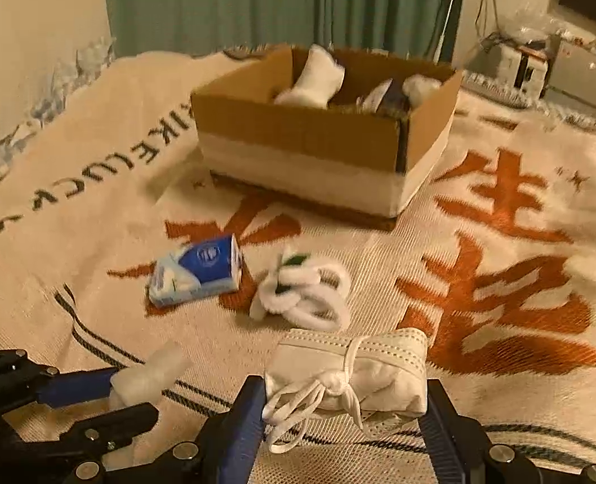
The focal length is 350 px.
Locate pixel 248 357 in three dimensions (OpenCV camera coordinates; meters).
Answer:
(-0.035, 0.076, 0.223)

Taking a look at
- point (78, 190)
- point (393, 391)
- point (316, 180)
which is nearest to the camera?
point (393, 391)

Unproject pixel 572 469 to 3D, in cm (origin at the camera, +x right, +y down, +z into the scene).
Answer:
(10.3, 8.4, 7.9)

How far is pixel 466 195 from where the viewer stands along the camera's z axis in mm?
329

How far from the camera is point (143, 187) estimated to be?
1.348 ft

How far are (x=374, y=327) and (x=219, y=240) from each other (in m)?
0.145

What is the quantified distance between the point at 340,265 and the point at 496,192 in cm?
20.9

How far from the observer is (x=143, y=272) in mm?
301

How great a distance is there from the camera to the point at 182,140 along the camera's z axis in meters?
0.483

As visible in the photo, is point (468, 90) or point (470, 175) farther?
point (468, 90)

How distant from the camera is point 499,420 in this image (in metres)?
0.117

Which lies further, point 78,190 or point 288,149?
point 78,190

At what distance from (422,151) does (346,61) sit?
195 mm

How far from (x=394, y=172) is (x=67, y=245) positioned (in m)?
0.305

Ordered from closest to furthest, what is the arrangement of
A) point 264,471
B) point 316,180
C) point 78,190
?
point 264,471
point 316,180
point 78,190

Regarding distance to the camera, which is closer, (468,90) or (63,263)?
(63,263)

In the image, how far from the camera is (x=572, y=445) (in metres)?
0.087

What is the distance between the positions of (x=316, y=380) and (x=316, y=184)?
8.36 inches

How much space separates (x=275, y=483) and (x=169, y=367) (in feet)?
0.313

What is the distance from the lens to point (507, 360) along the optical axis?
15.0cm

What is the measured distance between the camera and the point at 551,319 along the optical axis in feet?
0.516

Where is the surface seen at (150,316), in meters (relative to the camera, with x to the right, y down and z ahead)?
(-0.121, 0.056, 0.260)

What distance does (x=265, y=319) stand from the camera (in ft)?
0.794
